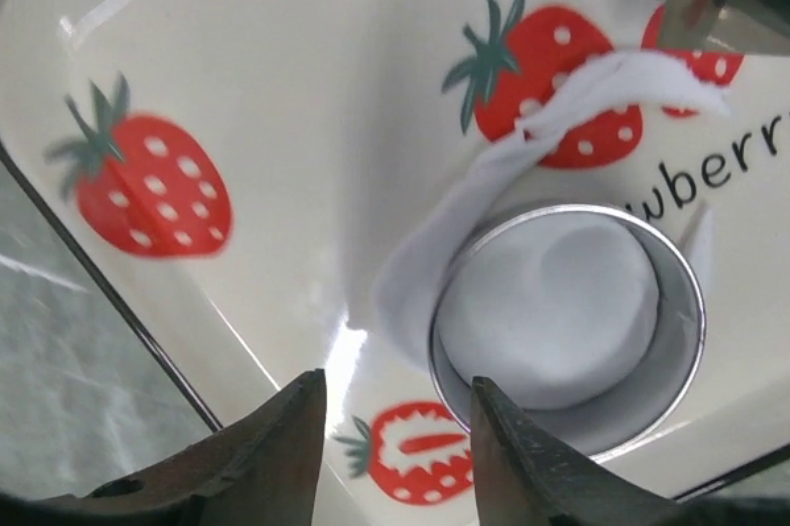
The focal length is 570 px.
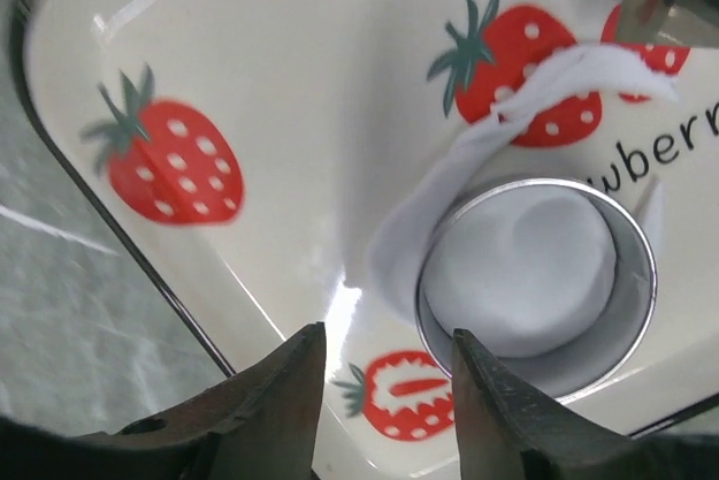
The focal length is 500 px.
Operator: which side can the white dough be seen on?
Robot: Right
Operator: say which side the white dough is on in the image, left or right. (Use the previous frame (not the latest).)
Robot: Right
